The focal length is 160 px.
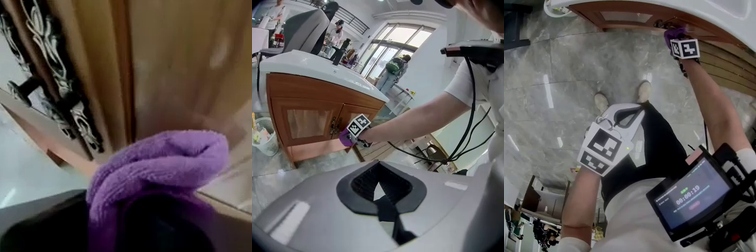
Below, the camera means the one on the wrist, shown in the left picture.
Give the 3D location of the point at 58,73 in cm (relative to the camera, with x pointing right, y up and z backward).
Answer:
(-3.7, 2.9, -8.1)

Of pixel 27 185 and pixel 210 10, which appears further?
pixel 27 185

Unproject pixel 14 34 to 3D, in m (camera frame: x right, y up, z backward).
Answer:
(-0.066, 0.054, -0.072)

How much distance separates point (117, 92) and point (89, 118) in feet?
0.126

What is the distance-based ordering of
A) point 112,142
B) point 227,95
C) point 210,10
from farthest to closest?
point 112,142 → point 227,95 → point 210,10

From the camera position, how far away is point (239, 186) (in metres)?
0.104

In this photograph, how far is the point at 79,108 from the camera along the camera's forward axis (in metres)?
0.102

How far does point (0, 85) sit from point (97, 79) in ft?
0.760

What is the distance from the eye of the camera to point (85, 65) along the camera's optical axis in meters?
0.073

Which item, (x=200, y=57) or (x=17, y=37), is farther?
(x=17, y=37)

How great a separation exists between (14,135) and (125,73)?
2.917 ft

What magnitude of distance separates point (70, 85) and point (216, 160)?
0.300 ft

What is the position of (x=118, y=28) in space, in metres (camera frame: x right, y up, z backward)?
(-0.002, 0.036, -0.052)

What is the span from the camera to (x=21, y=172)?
0.620m

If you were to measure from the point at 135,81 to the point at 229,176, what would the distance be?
0.104 metres

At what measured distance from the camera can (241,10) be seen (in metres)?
0.031

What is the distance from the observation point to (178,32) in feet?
0.147

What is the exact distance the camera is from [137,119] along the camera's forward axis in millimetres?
97

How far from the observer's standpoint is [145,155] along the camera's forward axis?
9.2 centimetres

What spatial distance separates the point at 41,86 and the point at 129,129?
6.9 cm

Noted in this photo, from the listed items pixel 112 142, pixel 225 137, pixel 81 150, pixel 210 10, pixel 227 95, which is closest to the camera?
pixel 210 10

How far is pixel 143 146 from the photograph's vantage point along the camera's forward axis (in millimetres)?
94

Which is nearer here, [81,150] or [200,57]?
[200,57]
